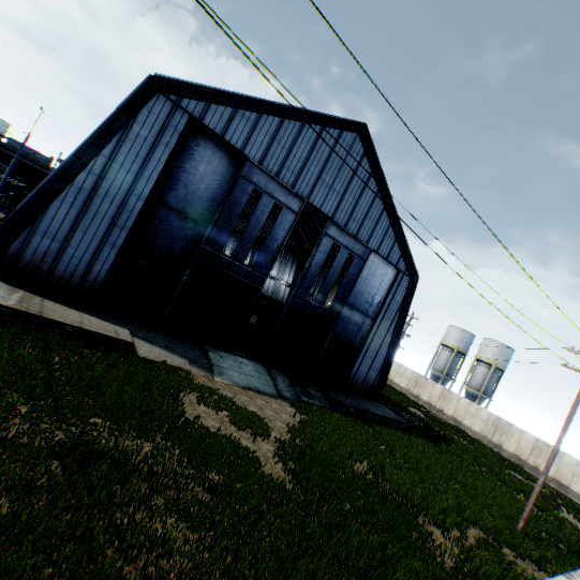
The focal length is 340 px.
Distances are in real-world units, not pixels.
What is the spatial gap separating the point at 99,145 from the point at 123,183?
184cm

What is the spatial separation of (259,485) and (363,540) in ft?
10.7

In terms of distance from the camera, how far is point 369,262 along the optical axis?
2551 centimetres

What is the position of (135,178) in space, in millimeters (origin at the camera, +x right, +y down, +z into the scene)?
(-7346, -5367, 16277)

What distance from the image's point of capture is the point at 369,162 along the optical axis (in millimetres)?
23084

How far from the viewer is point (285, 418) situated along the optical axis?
55.7 feet

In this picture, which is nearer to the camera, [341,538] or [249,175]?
[341,538]

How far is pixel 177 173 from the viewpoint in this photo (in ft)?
57.8

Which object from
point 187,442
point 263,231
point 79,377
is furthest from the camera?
point 263,231

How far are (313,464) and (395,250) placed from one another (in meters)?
18.2

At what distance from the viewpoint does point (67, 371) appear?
10.6m

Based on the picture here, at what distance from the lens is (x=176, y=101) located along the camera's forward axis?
53.6 feet

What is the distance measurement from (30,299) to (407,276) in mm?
24643

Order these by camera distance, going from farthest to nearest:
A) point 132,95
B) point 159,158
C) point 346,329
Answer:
1. point 346,329
2. point 159,158
3. point 132,95

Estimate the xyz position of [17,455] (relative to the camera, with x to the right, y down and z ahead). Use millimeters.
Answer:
(-5431, 3277, 7016)

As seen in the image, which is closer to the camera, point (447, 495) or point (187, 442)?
point (187, 442)

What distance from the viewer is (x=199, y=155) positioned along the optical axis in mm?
17978

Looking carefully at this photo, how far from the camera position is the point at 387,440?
21.3 m

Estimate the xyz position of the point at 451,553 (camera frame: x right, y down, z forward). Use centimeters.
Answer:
(560, 906, 1209)

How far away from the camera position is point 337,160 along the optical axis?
21851 millimetres

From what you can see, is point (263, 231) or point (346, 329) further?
point (263, 231)

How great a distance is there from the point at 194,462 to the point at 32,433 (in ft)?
13.4

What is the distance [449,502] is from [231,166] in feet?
64.6
